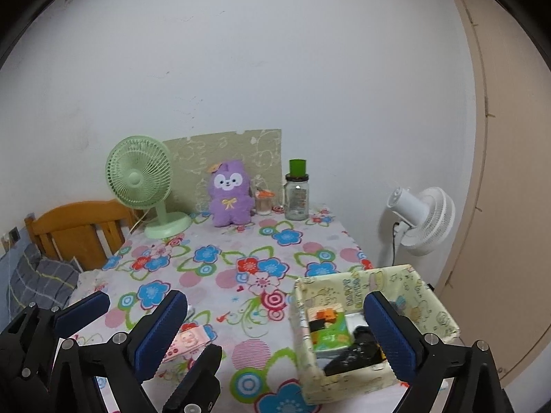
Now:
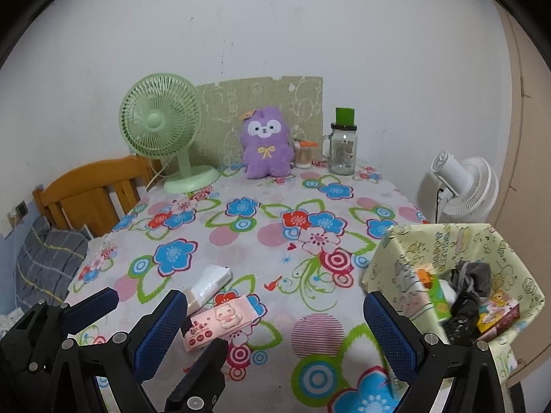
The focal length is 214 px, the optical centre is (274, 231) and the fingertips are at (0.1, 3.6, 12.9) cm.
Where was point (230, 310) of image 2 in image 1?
[191, 335]
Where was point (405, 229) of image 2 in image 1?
[310, 280]
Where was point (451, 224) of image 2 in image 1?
[363, 270]
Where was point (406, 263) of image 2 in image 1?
[298, 307]
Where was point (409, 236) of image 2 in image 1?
[316, 284]
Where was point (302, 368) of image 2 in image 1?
[237, 376]
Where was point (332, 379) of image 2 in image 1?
[258, 385]
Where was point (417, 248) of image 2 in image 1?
[327, 292]
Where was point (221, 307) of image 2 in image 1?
[185, 333]
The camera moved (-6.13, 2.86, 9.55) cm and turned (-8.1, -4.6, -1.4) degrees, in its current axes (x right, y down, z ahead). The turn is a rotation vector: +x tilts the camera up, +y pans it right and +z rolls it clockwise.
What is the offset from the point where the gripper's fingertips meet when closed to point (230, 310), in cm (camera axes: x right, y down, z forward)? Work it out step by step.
Same point in image 1: (191, 335)
Lens distortion: too large to triangulate
Depth ~ 22.8 cm
Right of the camera ~ -5.0 cm
Down from the camera ~ 8.9 cm
From the fingertips = (right, down, depth) - fingertips = (-5.0, 8.9, 22.8) - (0.1, 3.6, 12.9) = (-5.1, 5.3, 9.9) cm
If I closed now, would that point be between the fingertips? no
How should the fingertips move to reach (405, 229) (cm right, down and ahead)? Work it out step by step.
Same point in image 1: (310, 280)
Lens distortion: too large to triangulate
Depth ~ 18.6 cm
Right of the camera ~ 13.1 cm
Down from the camera ~ -0.2 cm
From the fingertips = (right, down, depth) - fingertips = (13.1, -0.2, 18.6) - (0.1, 3.6, 12.9) = (13.0, -3.8, 5.7) cm
If I closed now, would that point be between the fingertips? no
